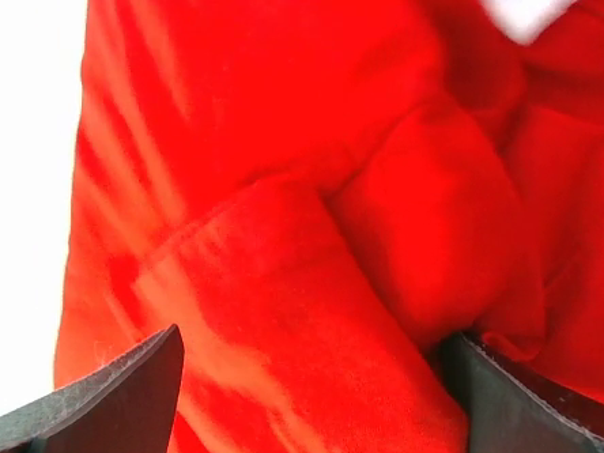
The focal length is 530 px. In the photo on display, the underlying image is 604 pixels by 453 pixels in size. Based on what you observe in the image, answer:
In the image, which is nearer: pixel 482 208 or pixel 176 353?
pixel 482 208

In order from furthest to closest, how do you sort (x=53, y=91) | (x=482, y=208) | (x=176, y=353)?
(x=53, y=91), (x=176, y=353), (x=482, y=208)

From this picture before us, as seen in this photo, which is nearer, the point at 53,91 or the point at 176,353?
the point at 176,353

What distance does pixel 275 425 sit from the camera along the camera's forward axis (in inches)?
5.38

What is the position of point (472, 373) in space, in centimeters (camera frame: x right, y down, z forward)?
(3.9, 3.4, 11.9)

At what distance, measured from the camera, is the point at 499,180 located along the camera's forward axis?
0.121 meters

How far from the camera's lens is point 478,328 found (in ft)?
0.422

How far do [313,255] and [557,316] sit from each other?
0.200ft

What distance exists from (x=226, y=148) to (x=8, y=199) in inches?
5.68

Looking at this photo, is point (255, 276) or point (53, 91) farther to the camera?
point (53, 91)

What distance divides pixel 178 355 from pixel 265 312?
3.1 centimetres

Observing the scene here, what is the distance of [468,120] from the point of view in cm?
12.2

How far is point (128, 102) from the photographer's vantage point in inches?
5.97

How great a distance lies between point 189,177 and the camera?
0.474ft

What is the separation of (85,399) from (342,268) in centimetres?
6.4

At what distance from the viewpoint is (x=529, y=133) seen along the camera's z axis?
0.401 feet

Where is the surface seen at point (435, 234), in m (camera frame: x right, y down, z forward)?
(0.031, 0.002, 0.121)

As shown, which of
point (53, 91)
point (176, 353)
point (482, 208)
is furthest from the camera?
point (53, 91)

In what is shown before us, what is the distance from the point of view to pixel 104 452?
0.093 m

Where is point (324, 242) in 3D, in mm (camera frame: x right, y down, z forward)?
(6, 4, 131)

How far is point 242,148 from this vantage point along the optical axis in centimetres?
14.0

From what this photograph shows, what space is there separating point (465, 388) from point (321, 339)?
3.7 cm

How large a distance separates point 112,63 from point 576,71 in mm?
121
